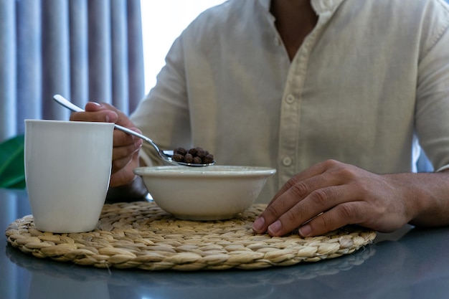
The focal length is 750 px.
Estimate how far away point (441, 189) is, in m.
0.862
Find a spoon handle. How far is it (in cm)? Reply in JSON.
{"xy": [116, 126], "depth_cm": 82.7}
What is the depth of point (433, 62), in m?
1.121
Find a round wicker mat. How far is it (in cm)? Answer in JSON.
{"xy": [181, 241], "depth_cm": 67.5}
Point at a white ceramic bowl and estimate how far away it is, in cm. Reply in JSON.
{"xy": [204, 189], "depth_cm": 76.4}
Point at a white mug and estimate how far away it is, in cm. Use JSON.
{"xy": [67, 173], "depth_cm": 68.5}
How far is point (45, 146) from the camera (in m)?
0.681
